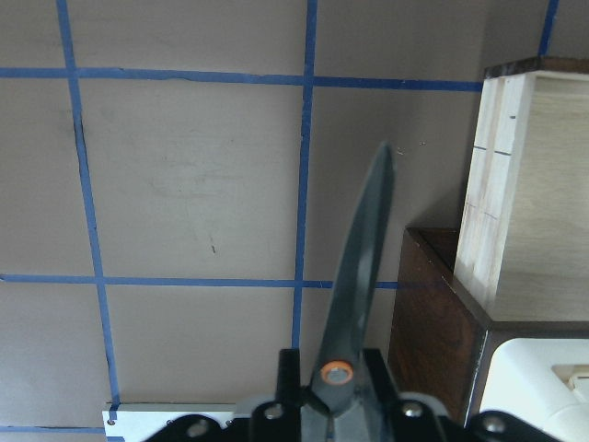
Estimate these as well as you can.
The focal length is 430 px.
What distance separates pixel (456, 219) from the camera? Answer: approx. 50.4 cm
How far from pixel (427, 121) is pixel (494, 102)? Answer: approx. 12.0 cm
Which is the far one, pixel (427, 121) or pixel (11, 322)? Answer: pixel (11, 322)
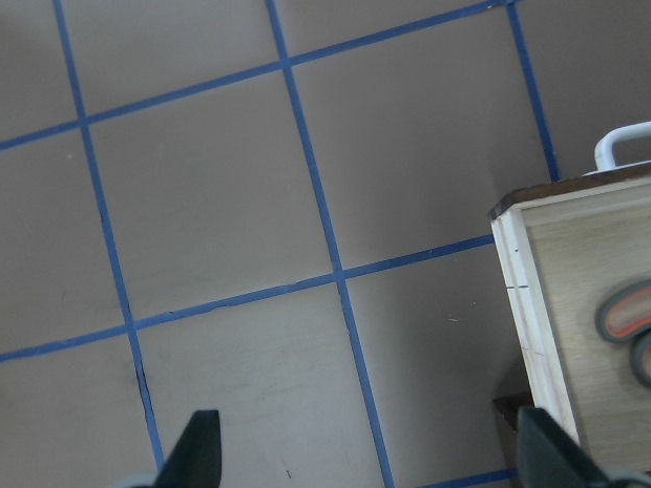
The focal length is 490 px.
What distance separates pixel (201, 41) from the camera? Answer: approx. 54.4 cm
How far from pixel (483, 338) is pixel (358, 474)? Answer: approx. 19.6 cm
